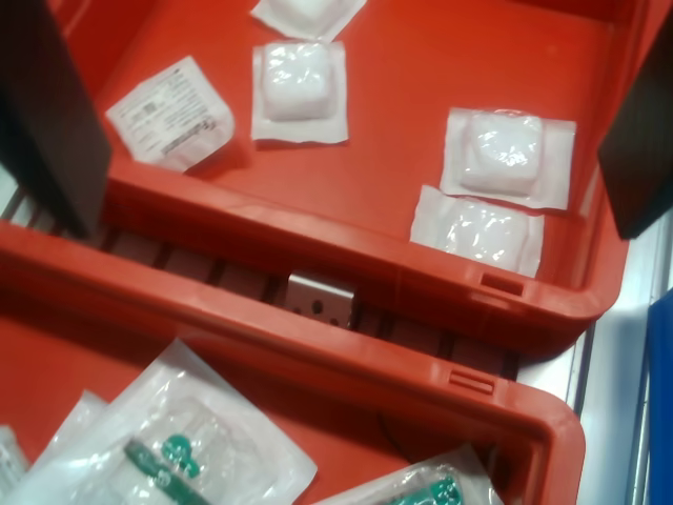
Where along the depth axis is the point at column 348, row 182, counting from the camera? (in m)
0.451
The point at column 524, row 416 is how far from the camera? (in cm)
30.5
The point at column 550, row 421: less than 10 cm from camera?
nope
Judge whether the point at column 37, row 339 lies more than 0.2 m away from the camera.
yep
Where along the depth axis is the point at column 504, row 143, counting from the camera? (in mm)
425
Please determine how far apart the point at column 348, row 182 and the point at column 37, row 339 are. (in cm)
22.8
